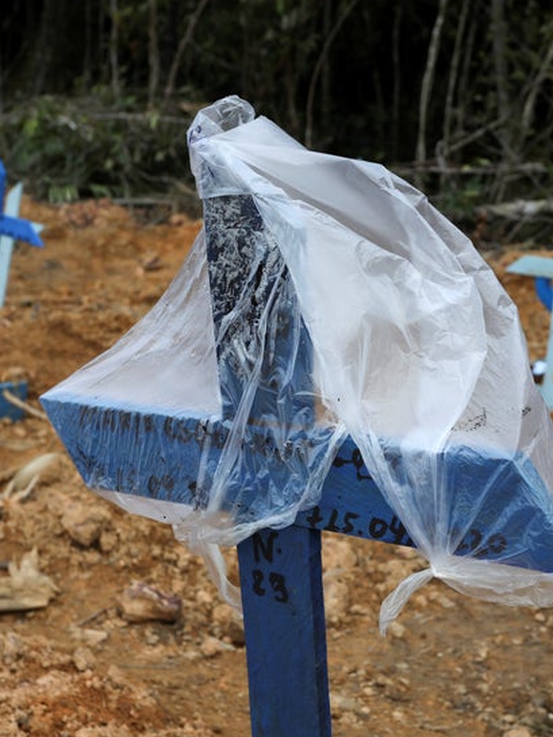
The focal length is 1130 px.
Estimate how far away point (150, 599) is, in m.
3.252
